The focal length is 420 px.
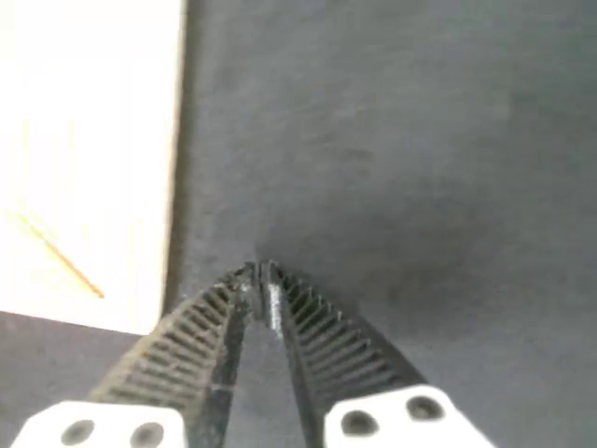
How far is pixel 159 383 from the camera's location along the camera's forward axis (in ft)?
0.275

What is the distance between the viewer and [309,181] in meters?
0.116

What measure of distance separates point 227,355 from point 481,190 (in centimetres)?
7.9

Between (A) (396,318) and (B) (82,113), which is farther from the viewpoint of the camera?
(A) (396,318)

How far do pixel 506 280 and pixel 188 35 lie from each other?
11.1 cm

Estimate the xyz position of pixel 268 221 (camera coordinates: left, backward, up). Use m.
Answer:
(0.007, -0.121, -0.001)

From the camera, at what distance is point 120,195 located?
0.386 feet

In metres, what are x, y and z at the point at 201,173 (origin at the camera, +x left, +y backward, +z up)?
(0.025, -0.116, 0.012)

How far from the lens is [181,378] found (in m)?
0.085

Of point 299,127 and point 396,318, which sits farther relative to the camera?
point 396,318

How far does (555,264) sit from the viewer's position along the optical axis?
4.87 inches

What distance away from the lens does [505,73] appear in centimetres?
10.1

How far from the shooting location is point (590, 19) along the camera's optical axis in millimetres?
96

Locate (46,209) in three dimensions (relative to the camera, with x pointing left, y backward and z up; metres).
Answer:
(0.070, -0.120, 0.002)

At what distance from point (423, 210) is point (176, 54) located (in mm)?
76

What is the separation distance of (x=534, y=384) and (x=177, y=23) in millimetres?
155

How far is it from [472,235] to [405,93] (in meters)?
0.046

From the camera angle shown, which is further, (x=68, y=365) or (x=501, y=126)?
(x=68, y=365)

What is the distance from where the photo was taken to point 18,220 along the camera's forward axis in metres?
0.121

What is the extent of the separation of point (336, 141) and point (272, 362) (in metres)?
0.075

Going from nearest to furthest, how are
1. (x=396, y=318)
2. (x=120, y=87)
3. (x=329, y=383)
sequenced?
(x=329, y=383) → (x=120, y=87) → (x=396, y=318)

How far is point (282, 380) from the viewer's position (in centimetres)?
14.4

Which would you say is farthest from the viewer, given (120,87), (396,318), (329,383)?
(396,318)
